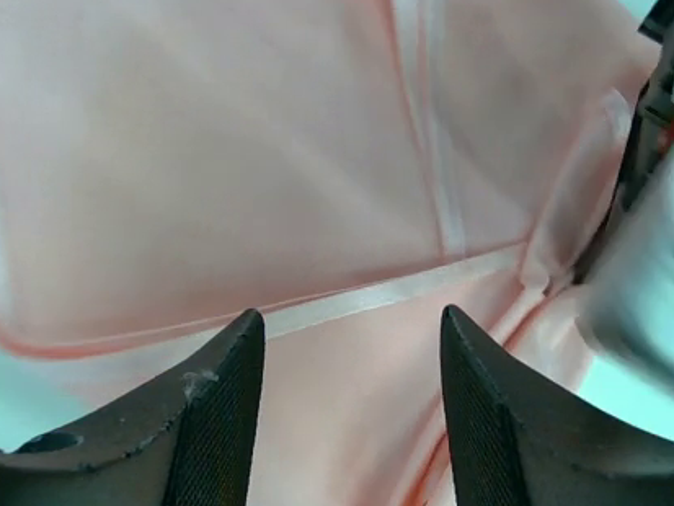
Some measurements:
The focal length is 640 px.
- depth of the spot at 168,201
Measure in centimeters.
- Roughly 21.1 cm from the viewpoint.
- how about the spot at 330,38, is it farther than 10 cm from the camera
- yes
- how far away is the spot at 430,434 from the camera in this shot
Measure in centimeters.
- Somewhere near 22.1 cm.
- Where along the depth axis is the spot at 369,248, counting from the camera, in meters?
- Depth: 0.226 m.
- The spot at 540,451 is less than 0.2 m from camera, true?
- yes
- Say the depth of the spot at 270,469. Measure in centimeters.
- Close to 21.1 cm.
